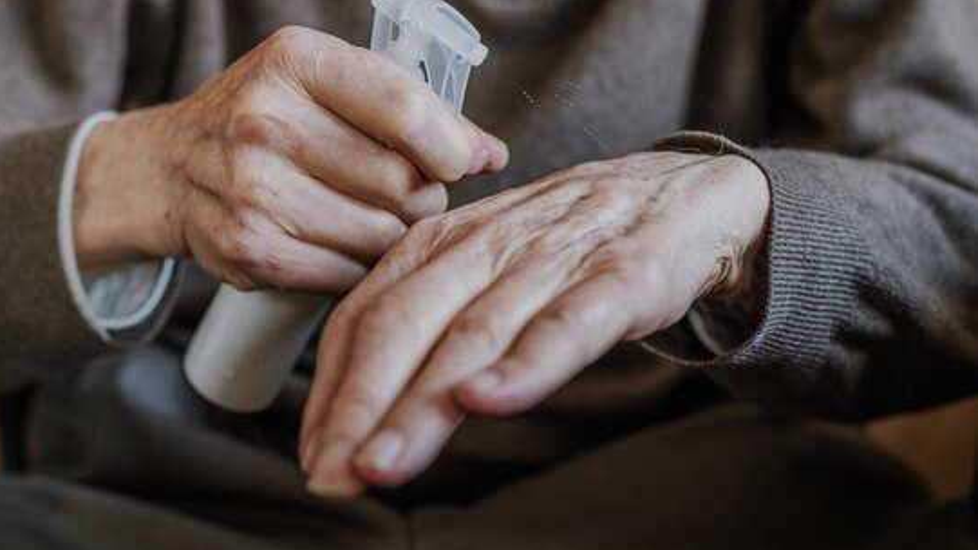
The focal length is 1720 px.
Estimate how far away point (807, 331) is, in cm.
60.4
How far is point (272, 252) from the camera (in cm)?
58.7
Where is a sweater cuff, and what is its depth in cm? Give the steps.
Position in the image: (789, 277)
Endpoints: (774, 404), (792, 151)
Span in the image = √((792 − 774)² + (404 − 151)²) = 254 px
Real span ≈ 8.8 cm
Depth = focal length × real span ÷ span in the image = 1720 × 8.8 ÷ 254 = 59.6 cm
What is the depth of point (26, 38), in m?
0.813
